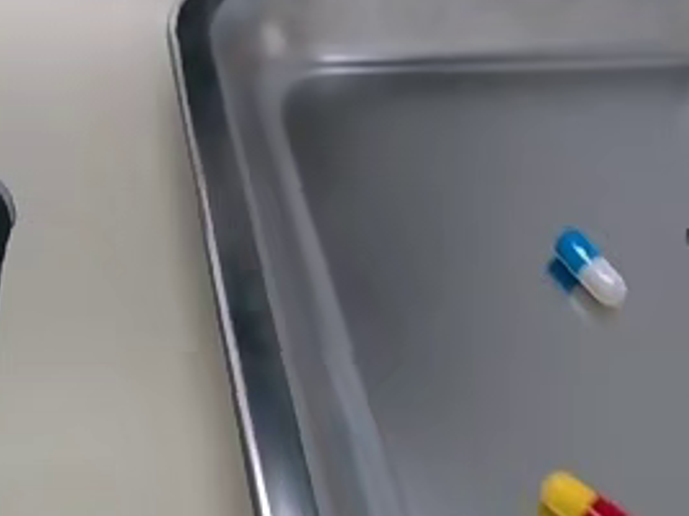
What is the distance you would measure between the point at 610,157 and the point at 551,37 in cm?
5.0

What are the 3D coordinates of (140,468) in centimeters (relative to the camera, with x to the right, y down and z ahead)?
(-3.7, 3.7, 18.0)

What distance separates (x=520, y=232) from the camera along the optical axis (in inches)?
9.59

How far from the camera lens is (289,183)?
0.787 ft

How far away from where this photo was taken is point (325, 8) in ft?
0.920

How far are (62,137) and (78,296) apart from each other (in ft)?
0.178

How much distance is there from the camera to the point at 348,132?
0.260 meters

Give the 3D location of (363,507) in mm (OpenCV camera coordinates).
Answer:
(3, 43, 178)

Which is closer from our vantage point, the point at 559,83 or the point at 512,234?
the point at 512,234

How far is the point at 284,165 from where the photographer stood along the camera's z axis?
243 millimetres

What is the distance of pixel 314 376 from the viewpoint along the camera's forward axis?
0.197 meters

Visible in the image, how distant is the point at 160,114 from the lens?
25.2cm

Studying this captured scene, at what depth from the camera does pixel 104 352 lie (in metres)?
0.197

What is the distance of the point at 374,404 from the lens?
19.9cm

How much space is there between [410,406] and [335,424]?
17 mm

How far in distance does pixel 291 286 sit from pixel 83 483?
0.060m

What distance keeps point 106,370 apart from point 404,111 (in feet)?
0.380

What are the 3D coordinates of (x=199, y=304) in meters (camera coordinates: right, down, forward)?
(-0.031, 0.010, 0.210)

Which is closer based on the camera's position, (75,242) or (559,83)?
(75,242)

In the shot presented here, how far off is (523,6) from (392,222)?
9.7 centimetres
